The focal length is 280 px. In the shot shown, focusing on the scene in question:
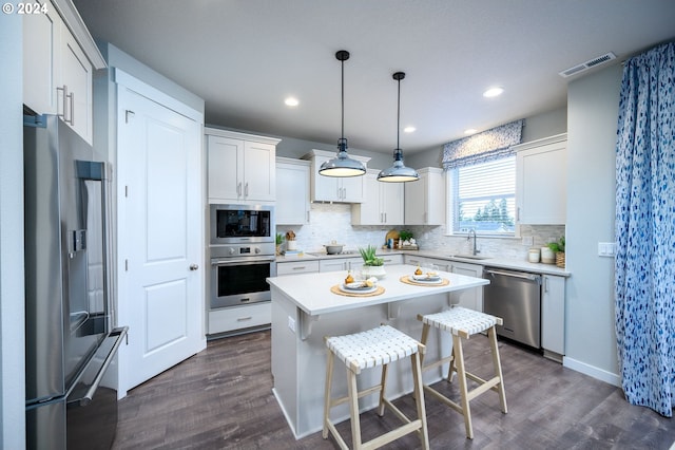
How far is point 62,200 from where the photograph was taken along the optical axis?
108cm

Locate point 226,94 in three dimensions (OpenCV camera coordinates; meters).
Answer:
(-1.16, -1.36, 2.88)

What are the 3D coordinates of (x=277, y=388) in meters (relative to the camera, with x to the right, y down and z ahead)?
(-0.46, 1.27, 2.15)

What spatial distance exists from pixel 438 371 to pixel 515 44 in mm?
2678

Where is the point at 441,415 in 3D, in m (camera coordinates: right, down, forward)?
(0.73, 1.35, 1.95)

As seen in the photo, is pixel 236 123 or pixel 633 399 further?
pixel 236 123

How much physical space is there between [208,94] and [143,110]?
74 centimetres

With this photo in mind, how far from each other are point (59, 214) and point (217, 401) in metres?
1.76

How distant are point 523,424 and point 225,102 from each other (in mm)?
3890

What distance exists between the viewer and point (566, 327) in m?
2.64

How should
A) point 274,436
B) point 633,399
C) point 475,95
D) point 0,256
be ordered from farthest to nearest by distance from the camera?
point 475,95 > point 633,399 > point 274,436 > point 0,256

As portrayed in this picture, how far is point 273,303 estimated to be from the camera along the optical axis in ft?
7.22

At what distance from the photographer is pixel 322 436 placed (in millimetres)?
1764

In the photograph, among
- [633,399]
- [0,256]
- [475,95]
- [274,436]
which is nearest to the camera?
[0,256]

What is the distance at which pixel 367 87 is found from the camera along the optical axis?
8.86 feet

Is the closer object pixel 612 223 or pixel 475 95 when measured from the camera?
pixel 612 223

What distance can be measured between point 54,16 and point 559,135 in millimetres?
3953

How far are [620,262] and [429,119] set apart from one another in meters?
2.38

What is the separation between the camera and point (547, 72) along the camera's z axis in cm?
242

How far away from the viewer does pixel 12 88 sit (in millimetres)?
961

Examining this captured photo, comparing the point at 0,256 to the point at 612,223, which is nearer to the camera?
the point at 0,256

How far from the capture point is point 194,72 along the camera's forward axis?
2469 mm

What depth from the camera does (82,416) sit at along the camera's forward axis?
116cm
